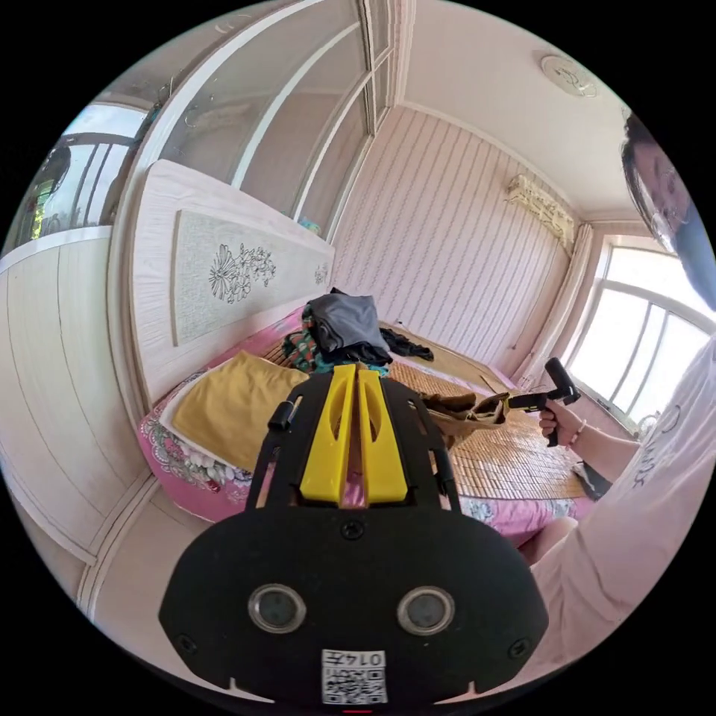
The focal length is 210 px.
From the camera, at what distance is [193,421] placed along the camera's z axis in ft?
1.21

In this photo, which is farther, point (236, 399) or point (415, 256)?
point (415, 256)

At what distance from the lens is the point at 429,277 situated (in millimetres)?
2107

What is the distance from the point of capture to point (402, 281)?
2145mm

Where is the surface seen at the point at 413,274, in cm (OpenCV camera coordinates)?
(57.5, -98.5, 210.3)

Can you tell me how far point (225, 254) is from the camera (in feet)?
1.71

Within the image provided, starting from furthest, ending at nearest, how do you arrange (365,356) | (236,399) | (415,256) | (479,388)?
(415,256) > (479,388) > (365,356) > (236,399)

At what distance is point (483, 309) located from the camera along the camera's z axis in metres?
2.18

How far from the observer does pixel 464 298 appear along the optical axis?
2.16 m

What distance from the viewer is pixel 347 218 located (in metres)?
1.89

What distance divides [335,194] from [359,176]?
0.37 m

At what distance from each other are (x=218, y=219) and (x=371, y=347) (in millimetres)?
611

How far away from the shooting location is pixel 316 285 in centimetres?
163.9

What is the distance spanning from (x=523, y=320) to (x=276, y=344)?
9.263 feet

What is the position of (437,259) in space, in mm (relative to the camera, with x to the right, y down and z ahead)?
(838, -1144, 2023)

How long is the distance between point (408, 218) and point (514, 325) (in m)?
1.83

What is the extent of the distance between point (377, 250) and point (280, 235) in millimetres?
1458

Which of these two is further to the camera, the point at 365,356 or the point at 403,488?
the point at 365,356

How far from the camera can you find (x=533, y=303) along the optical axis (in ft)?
6.78

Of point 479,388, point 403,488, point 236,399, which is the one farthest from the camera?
point 479,388

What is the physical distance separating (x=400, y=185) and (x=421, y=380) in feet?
6.79

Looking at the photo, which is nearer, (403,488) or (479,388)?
(403,488)

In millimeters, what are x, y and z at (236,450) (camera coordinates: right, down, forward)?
(-263, 179, 373)
